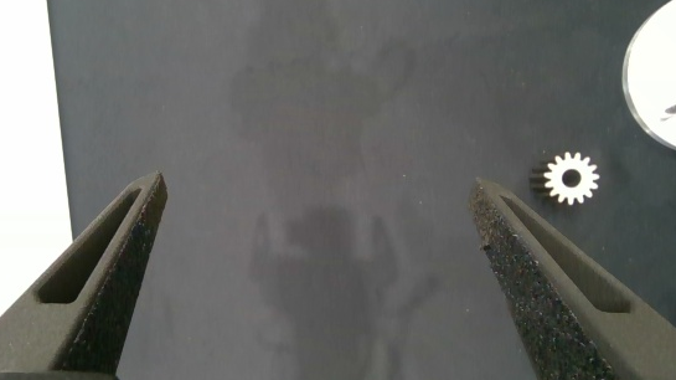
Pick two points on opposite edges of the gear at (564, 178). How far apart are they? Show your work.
Actual size: about 3.8 cm
Edges: (564, 154), (564, 200)
Apparent size = 200 - 154 = 46 px
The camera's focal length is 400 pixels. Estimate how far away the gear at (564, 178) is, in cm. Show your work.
Depth = focal length * actual size / apparent size = 400 * 3.8 / 46 = 33.0 cm
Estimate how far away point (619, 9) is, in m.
0.343
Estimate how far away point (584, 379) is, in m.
0.074
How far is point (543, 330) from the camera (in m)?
0.087
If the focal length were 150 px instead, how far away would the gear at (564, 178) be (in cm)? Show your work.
Depth = focal length * actual size / apparent size = 150 * 3.8 / 46 = 12.4 cm
